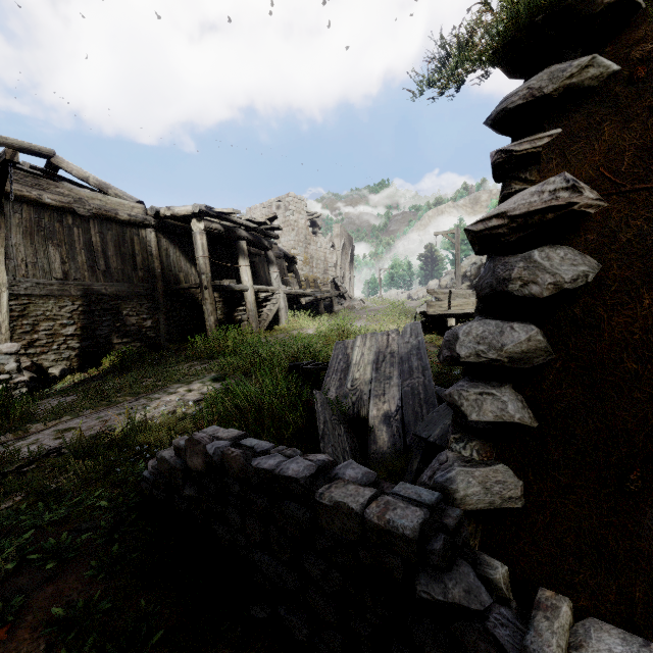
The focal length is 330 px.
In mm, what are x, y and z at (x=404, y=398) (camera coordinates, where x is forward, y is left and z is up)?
(3672, -878, -809)

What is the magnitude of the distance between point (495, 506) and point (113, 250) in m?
12.4

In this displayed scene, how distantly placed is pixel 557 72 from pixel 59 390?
893cm

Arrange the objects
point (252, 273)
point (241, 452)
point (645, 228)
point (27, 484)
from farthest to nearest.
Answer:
point (252, 273)
point (27, 484)
point (241, 452)
point (645, 228)

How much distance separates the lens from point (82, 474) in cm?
333

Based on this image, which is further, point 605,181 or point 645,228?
point 605,181

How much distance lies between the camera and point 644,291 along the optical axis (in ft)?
3.53

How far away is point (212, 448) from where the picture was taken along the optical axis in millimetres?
1967

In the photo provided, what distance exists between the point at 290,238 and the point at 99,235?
61.8 feet

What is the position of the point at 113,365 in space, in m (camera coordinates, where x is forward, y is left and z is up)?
(8.80, 5.73, -1.06)

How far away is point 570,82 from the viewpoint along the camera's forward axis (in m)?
1.22

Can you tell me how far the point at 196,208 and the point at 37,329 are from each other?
5.66 meters

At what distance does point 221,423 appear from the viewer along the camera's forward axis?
380 cm

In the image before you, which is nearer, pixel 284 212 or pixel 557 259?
pixel 557 259

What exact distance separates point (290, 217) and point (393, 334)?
82.2 ft

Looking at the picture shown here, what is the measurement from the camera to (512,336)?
3.90 ft

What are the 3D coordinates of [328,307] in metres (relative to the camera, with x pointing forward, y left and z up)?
(22.69, -0.11, 1.31)

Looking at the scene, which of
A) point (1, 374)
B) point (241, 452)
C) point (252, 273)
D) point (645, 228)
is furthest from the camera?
point (252, 273)

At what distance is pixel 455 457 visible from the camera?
139cm

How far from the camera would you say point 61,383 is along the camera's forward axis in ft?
25.3

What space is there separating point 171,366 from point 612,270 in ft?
28.0

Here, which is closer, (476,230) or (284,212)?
(476,230)

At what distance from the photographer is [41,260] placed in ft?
28.5
